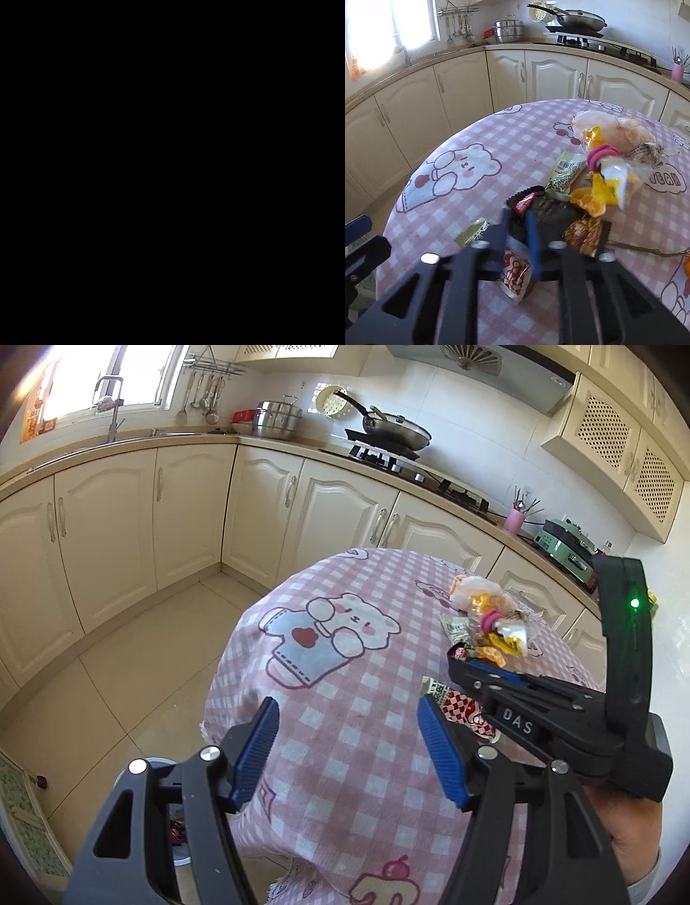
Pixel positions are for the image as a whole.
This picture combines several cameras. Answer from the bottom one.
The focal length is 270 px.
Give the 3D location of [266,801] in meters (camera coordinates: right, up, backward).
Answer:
(-0.045, -0.094, -0.121)

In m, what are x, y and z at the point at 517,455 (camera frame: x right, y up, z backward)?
(0.869, 0.910, -0.915)

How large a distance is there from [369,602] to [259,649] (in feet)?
0.409

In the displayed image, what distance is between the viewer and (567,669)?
12.71 inches

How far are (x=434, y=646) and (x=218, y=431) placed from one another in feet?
5.128

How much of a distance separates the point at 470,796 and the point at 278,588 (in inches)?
9.38

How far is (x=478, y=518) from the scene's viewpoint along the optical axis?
0.736 m

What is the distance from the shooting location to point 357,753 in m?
0.141

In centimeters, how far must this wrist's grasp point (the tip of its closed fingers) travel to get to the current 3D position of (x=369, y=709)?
4.2

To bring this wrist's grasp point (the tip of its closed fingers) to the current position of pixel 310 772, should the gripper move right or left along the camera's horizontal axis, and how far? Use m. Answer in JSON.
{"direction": "left", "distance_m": 0.019}

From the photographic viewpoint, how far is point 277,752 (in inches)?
5.09

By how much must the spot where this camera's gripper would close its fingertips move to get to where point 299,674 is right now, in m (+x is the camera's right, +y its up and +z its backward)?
(-0.031, 0.008, -0.040)

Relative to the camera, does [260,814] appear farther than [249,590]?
No

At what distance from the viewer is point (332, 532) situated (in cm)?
99.9

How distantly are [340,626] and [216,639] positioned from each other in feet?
3.273

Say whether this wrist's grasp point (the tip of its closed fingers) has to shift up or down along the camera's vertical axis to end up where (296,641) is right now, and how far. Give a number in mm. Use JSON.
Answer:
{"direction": "up", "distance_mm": 29}

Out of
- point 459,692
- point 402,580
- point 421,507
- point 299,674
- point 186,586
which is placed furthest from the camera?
point 186,586

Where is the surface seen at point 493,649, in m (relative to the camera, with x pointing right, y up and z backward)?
(0.149, -0.016, -0.245)

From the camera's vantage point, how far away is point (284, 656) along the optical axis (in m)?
0.177

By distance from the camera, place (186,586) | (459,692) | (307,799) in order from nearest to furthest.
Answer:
(307,799), (459,692), (186,586)

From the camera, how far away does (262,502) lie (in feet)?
3.444

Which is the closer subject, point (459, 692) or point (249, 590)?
point (459, 692)

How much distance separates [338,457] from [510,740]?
991mm

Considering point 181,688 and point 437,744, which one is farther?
point 181,688

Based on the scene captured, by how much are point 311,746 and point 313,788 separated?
0.024 m

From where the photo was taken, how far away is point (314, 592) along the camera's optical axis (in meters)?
0.247

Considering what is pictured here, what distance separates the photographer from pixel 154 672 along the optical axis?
2.682 ft
